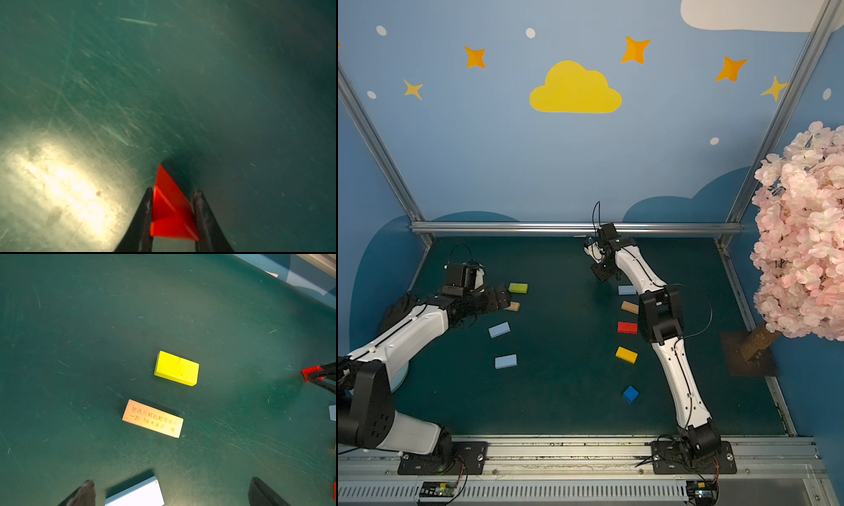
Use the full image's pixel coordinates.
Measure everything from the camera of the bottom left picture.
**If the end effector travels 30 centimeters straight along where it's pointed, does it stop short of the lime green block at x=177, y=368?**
nope

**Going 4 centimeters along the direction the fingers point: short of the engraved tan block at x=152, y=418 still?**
yep

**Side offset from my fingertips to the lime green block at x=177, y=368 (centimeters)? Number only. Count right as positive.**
0.5

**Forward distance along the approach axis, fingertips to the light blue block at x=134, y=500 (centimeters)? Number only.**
3.5

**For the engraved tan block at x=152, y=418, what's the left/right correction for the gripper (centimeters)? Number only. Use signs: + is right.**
-2.5

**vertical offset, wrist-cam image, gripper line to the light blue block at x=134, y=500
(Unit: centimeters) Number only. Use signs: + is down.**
9.0

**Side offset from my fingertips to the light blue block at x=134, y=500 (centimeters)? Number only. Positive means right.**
-4.2

